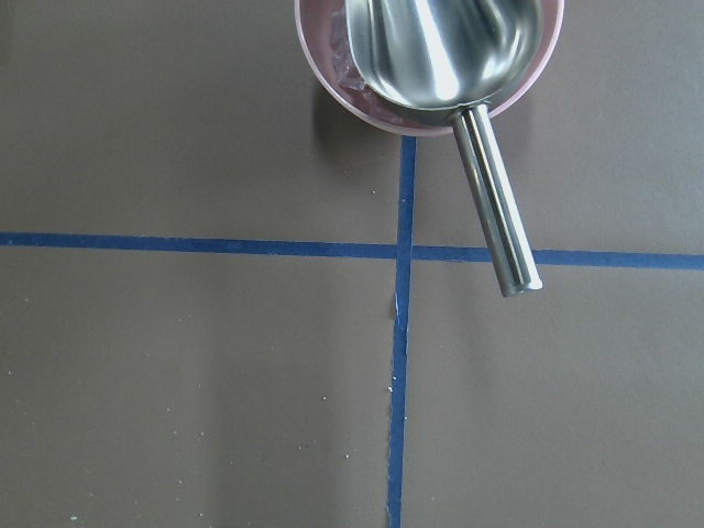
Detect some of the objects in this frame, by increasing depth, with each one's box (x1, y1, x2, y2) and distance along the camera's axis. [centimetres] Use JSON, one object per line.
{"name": "metal scoop", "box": [345, 0, 542, 296], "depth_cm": 26.6}
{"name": "pink bowl", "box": [295, 0, 564, 136], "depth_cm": 30.4}
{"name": "clear plastic bag", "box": [330, 7, 404, 124], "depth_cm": 31.4}

